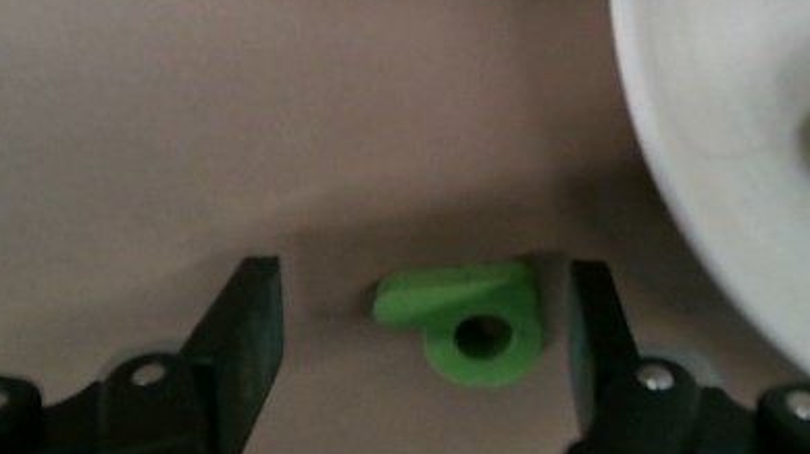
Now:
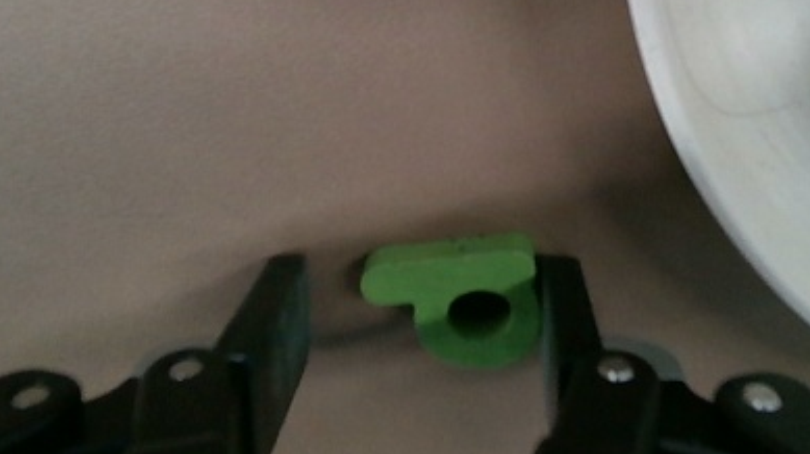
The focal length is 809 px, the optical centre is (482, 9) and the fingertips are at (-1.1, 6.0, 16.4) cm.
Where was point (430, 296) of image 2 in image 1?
[438, 319]
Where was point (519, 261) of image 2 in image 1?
[520, 289]
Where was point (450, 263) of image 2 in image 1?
[458, 289]
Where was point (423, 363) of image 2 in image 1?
[427, 378]
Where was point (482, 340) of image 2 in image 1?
[485, 361]
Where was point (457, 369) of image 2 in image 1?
[461, 387]
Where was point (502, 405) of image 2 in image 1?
[504, 421]
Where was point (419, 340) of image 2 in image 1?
[425, 358]
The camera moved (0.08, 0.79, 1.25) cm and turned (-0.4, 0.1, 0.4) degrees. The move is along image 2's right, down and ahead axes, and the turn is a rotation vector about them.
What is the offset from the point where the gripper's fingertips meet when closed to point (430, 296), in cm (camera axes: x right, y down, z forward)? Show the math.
Same point in image 1: (438, 319)
Lens distortion: small
Corrected for the turn = (438, 319) rotated by (0.4, -0.1, -0.4) degrees = (439, 313)
Parallax in y = 313 - 296 = 17 px
Pixels from centre = 313 - 9 = 304 px
Depth = (focal length * move down - pixels from centre * move ahead) / parallax = (809 * 0.79 - 304 * 1.25) / 17 = (639.11 - 380) / 17 = 259.11 / 17 = 15.2 cm
Right of the camera = (x - centre x) * depth / focal length = (430 - 482) * 15.2 / 809 = -1.0 cm
Down from the camera = (y - centre y) * depth / focal length = (296 - 9) * 15.2 / 809 = 5.4 cm
From the fingertips = (right, down, depth) - fingertips = (-1.0, 5.4, 15.2) - (-1.1, 6.0, 16.4) = (0.1, -0.6, -1.2) cm
Would the fingertips close on that exact spot? yes
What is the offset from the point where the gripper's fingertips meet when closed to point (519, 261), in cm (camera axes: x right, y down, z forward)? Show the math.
Same point in image 1: (520, 289)
Lens distortion: small
Corrected for the turn = (520, 289) rotated by (0.4, -0.1, -0.4) degrees = (520, 282)
Parallax in y = 282 - 261 = 21 px
Pixels from centre = 282 - 9 = 273 px
Depth = (focal length * move down - pixels from centre * move ahead) / parallax = (809 * 0.79 - 273 * 1.25) / 21 = (639.11 - 341.25) / 21 = 297.86 / 21 = 14.2 cm
Right of the camera = (x - centre x) * depth / focal length = (519 - 482) * 14.2 / 809 = 0.6 cm
Down from the camera = (y - centre y) * depth / focal length = (261 - 9) * 14.2 / 809 = 4.4 cm
From the fingertips = (right, down, depth) - fingertips = (0.6, 4.4, 14.2) - (-1.1, 6.0, 16.4) = (1.7, -1.6, -2.2) cm
Would the fingertips close on that exact spot? maybe
